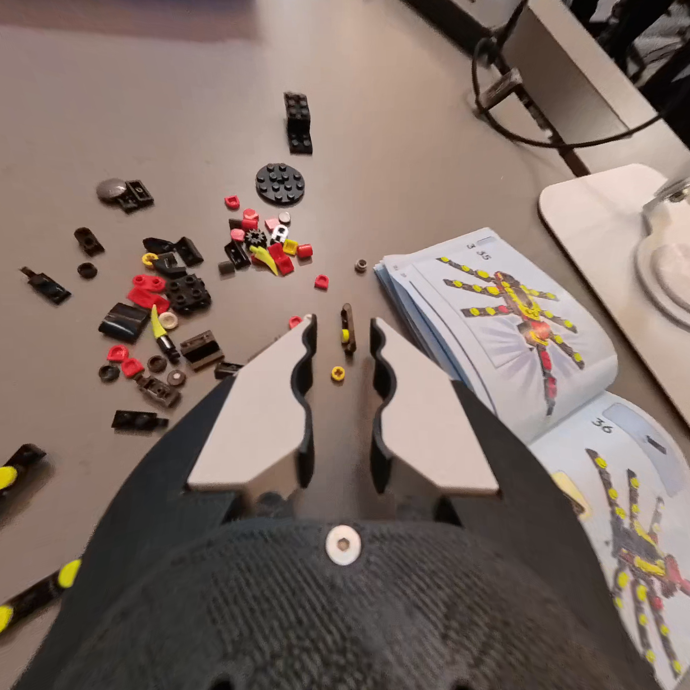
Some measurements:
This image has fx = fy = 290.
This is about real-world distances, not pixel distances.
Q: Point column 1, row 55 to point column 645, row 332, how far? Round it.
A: approx 47 cm
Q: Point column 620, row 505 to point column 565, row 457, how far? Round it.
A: approx 3 cm
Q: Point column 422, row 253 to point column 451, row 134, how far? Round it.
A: approx 13 cm
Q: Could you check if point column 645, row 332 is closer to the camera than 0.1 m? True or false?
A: false
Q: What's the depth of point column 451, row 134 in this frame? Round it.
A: Approximately 24 cm.
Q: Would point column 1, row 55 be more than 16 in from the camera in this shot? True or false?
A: false
